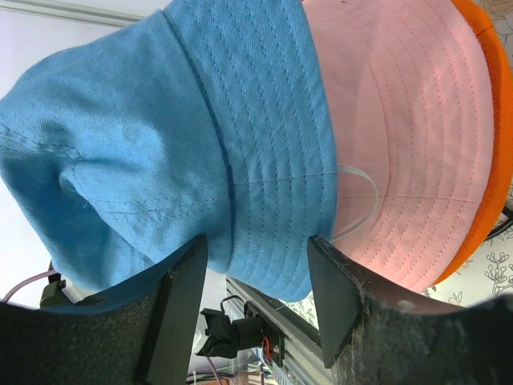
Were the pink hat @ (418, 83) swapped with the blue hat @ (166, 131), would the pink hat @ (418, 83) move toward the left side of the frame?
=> yes
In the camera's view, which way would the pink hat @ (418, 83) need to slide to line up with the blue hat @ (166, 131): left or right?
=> left
